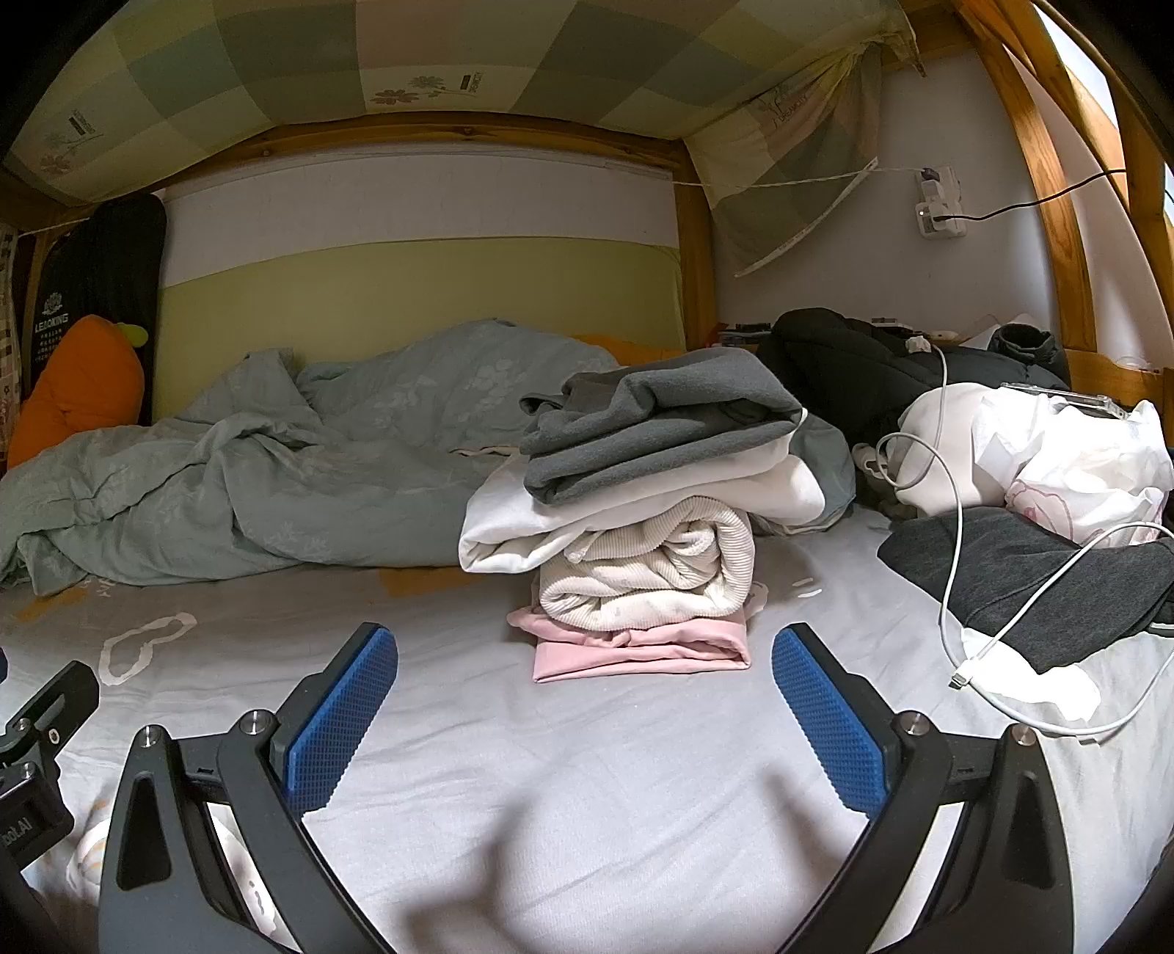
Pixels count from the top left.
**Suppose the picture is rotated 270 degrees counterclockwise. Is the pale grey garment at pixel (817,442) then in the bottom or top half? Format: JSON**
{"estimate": "bottom"}

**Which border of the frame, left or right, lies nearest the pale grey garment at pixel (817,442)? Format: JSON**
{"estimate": "right"}

